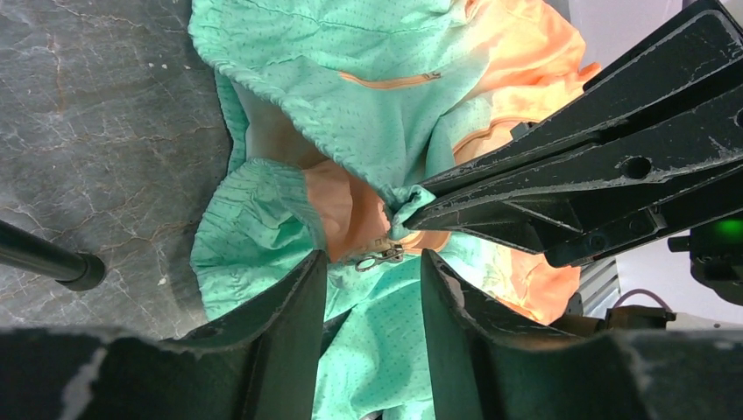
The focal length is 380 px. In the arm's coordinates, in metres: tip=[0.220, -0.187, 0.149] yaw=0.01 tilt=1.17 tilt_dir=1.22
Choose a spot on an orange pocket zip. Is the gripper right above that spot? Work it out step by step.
Orange pocket zip: pixel (403, 82)
Going straight down, the gripper lands at: (253, 262)
Offset right in the picture ≈ 0.133 m
Offset up in the picture ≈ 0.164 m
Picture right, in the arm's axes = (cos(yaw), sin(yaw)) = (cos(0.01), sin(0.01)) = (1.000, 0.010)
Picture up, in the arm's axes = (-sin(yaw), cos(yaw)) = (-0.010, 1.000)
Move = offset right × picture right + offset up × picture up = 0.133 × (1.000, 0.010) + 0.164 × (-0.010, 1.000) = (0.131, 0.165) m
Goal = tip + move = (0.220, -0.187) + (0.131, 0.165) = (0.351, -0.022) m
Length of the move = √(0.131² + 0.165²) = 0.211 m
Lined up (within 0.02 m)? 0.211 ≥ 0.02, so no
